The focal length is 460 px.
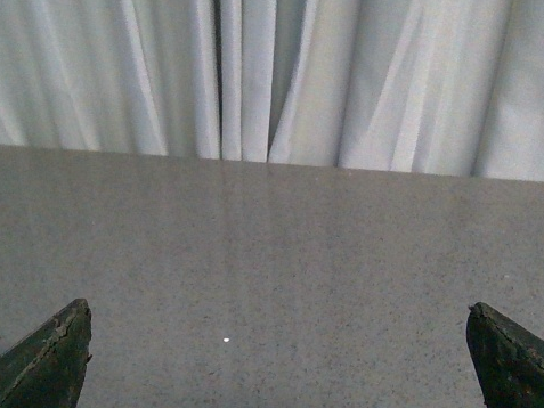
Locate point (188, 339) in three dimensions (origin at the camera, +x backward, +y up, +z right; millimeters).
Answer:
(-393, -119, -73)

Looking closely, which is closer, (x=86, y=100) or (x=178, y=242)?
(x=178, y=242)

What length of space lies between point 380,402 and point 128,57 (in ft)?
1.761

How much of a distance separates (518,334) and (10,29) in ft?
2.550

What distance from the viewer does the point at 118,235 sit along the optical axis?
526 millimetres

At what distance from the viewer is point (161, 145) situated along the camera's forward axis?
0.708 meters

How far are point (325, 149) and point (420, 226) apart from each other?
19.5 cm

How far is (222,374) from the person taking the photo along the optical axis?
1.187 feet

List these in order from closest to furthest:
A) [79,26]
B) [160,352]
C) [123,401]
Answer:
[123,401] → [160,352] → [79,26]

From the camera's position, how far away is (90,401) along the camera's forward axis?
1.103 ft

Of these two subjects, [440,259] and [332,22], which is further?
[332,22]

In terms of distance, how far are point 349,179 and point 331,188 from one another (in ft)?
0.124

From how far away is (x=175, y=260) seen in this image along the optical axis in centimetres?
48.7

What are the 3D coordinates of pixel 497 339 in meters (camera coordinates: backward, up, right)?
(-0.090, -0.026, 0.044)

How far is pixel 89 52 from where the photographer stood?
66.5 centimetres

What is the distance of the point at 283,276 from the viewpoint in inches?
18.39

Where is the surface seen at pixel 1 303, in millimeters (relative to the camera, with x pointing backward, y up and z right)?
(-426, -98, -266)

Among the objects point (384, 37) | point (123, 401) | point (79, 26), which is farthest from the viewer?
point (79, 26)

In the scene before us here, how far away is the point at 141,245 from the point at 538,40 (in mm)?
505

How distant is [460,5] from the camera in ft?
1.764

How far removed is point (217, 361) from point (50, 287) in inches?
7.86

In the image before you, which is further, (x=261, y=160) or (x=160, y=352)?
(x=261, y=160)

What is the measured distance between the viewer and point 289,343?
1.284 ft
